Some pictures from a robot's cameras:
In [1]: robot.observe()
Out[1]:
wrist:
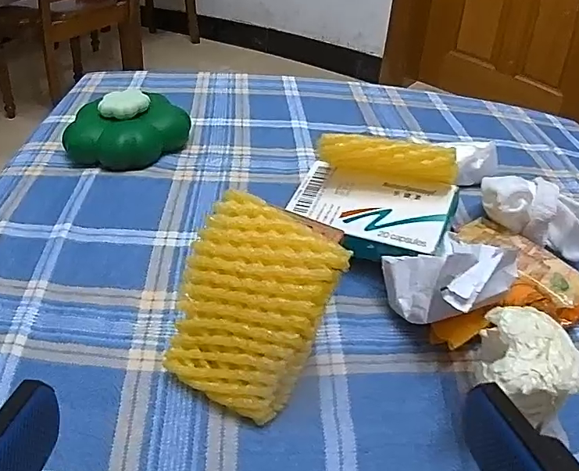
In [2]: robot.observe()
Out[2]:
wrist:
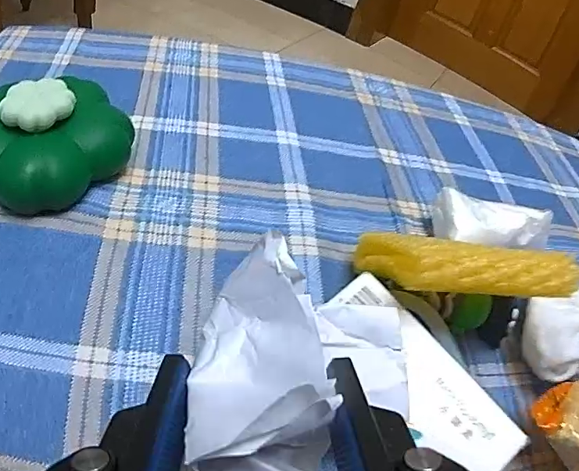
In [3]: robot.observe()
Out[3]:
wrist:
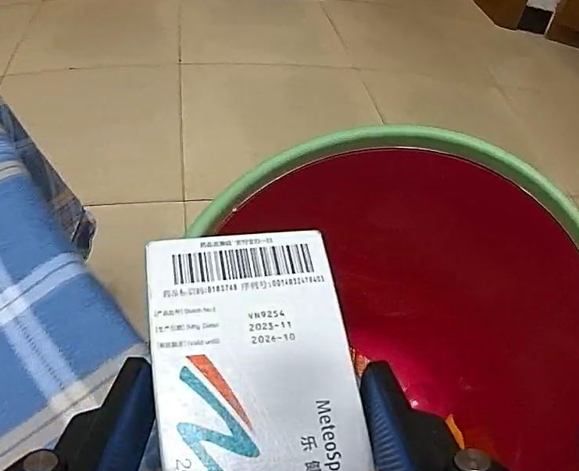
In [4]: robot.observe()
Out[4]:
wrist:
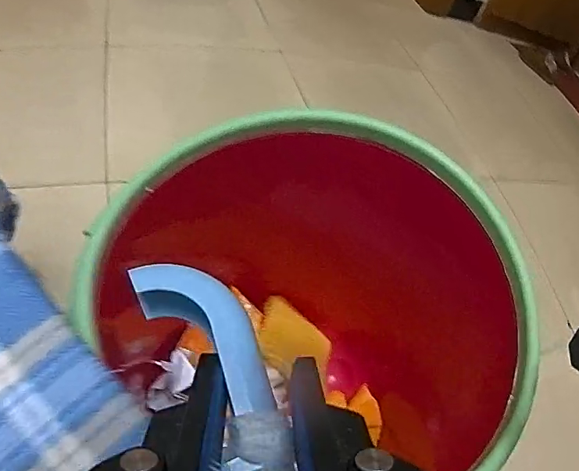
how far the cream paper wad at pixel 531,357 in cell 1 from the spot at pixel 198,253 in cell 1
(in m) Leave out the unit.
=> 0.133
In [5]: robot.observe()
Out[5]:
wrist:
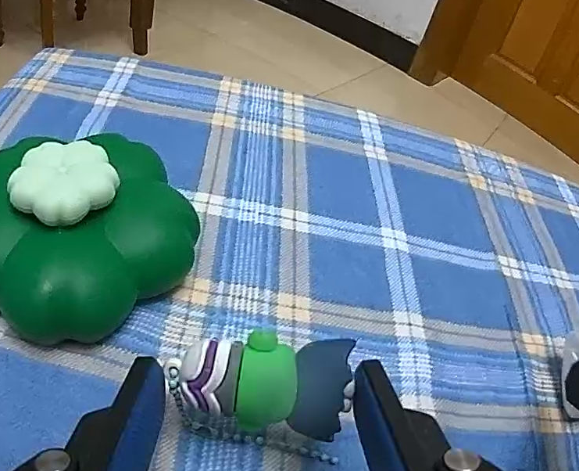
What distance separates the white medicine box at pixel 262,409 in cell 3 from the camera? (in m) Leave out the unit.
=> 0.105
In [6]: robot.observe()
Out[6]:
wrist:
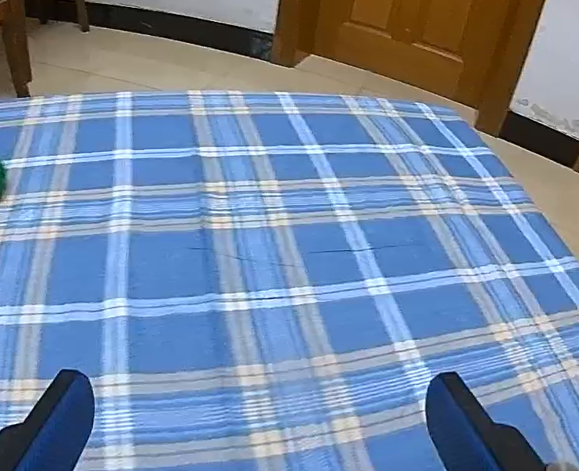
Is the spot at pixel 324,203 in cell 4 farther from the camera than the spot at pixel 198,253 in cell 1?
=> Yep
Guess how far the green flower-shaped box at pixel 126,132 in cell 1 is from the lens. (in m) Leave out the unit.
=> 0.312
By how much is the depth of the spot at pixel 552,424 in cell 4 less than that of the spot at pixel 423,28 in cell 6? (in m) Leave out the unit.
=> 0.992
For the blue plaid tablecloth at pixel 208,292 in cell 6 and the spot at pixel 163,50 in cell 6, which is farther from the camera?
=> spot at pixel 163,50 in cell 6
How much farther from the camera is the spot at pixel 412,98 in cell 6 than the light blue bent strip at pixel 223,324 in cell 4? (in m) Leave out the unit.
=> 1.754
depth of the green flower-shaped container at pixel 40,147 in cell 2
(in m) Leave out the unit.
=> 0.193
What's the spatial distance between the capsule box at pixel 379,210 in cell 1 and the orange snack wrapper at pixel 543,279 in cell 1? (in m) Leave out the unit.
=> 0.100
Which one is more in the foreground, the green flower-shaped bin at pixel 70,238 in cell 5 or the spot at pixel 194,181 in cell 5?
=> green flower-shaped bin at pixel 70,238 in cell 5
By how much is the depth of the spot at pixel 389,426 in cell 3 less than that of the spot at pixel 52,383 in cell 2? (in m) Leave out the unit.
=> 0.059
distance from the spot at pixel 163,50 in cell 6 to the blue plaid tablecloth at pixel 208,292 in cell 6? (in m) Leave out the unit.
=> 1.926
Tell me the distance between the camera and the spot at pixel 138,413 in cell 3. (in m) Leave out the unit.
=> 0.099
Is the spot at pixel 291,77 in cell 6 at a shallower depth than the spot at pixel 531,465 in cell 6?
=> Nope
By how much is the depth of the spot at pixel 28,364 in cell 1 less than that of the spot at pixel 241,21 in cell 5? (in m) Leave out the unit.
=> 1.580
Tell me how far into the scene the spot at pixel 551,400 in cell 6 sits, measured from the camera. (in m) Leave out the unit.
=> 0.234
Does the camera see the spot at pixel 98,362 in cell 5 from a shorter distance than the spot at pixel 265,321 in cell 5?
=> Yep
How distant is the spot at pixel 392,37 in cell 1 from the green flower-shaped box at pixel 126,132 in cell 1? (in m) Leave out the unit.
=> 1.771
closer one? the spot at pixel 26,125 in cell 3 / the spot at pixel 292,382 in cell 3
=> spot at pixel 292,382 in cell 3
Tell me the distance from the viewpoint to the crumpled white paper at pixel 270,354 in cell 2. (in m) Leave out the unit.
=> 0.110
